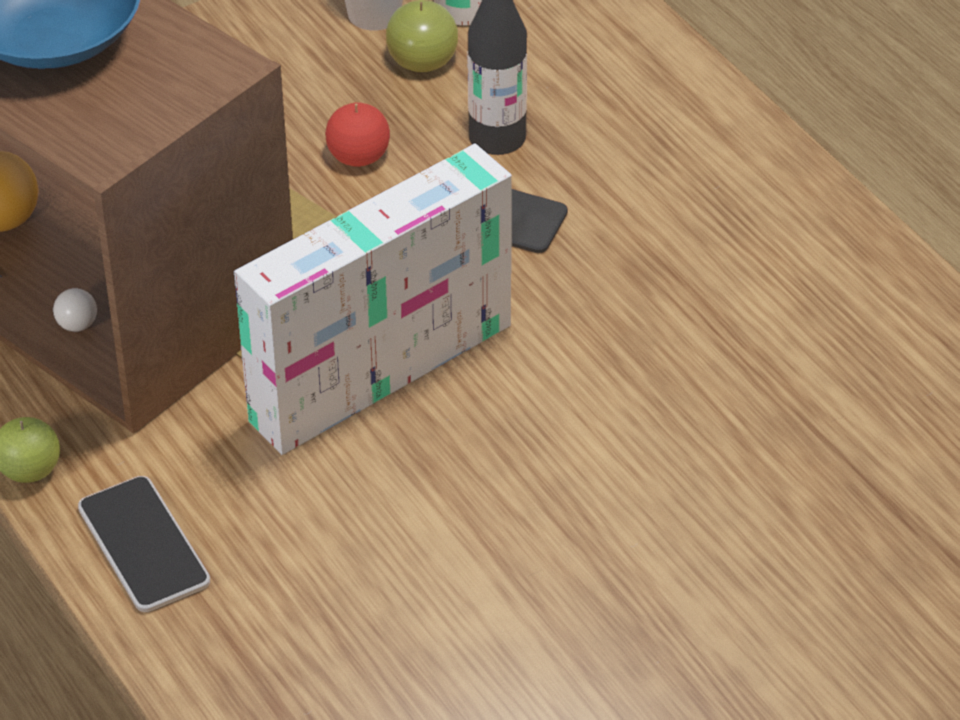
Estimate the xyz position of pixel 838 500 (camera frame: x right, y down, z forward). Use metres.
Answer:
(0.329, 0.129, 2.642)

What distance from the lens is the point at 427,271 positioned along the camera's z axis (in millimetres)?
2658

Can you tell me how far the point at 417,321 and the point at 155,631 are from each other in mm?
389

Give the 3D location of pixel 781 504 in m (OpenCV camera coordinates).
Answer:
(0.276, 0.133, 2.639)

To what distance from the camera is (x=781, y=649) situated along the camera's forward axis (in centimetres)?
252.4

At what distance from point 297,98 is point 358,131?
0.143 m

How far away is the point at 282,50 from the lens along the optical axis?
308.3 centimetres

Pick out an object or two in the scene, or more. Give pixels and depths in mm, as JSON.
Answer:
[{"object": "ball", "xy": [75, 309], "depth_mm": 2749}]

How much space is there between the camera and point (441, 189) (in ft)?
8.660

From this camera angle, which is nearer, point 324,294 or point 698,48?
point 324,294

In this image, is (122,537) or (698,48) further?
(698,48)

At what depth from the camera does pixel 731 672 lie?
2.507m

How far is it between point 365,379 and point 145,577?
0.946 feet

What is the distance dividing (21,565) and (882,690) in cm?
126.4

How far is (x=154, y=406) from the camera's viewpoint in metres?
2.704

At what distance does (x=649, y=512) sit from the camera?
263.3cm

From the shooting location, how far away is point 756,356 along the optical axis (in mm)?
2768
